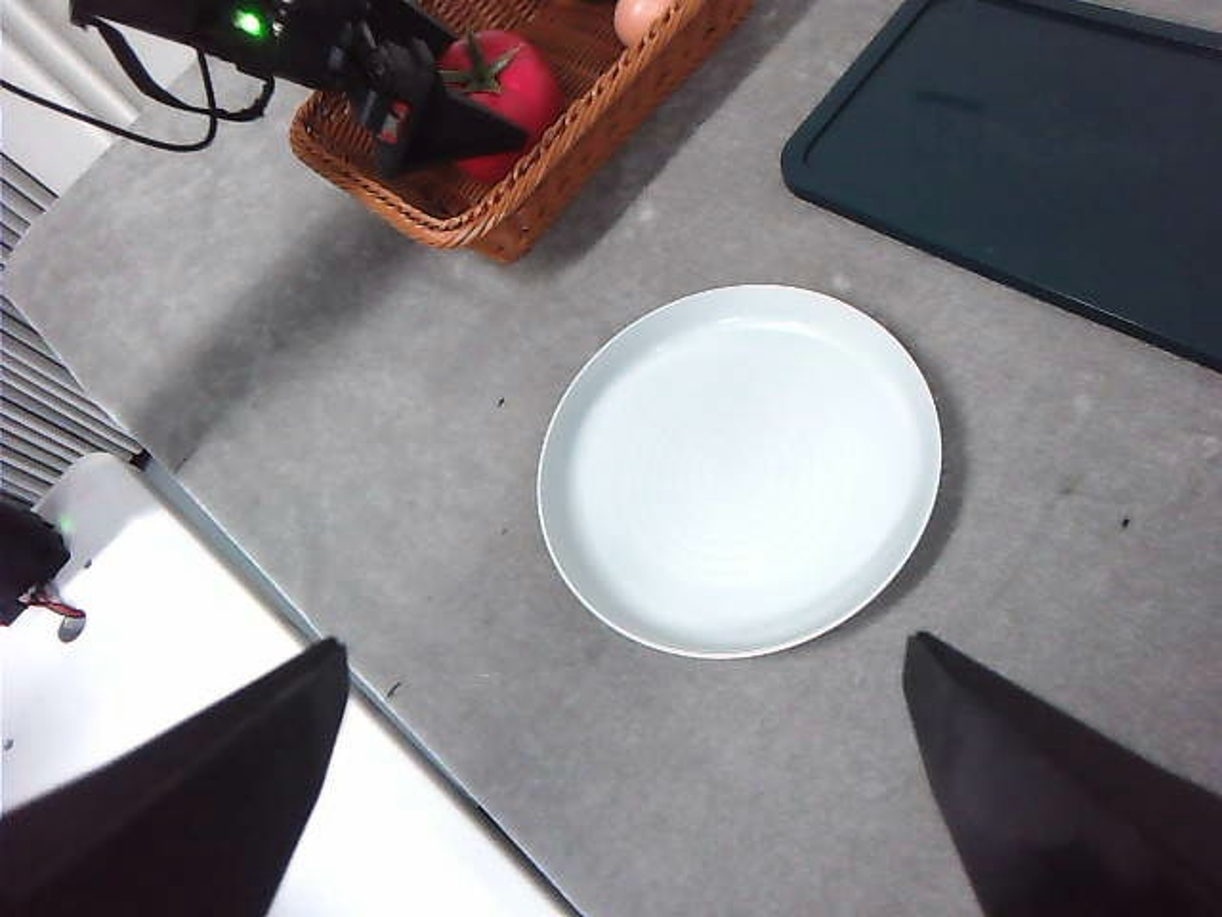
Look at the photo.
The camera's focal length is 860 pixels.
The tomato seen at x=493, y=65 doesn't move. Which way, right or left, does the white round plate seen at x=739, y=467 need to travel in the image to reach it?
left
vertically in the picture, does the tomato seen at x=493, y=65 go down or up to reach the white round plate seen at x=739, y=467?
down
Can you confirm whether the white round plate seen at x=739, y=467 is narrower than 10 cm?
no
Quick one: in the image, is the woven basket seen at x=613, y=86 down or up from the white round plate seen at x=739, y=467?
up
